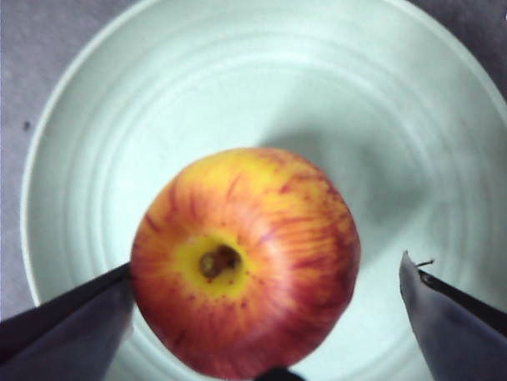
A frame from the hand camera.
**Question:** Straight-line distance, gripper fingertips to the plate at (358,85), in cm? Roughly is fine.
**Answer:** 8 centimetres.

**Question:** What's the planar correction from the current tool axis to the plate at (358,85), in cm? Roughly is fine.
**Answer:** 3 centimetres to the right and 6 centimetres up.

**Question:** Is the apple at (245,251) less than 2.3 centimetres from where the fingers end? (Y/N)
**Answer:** N.

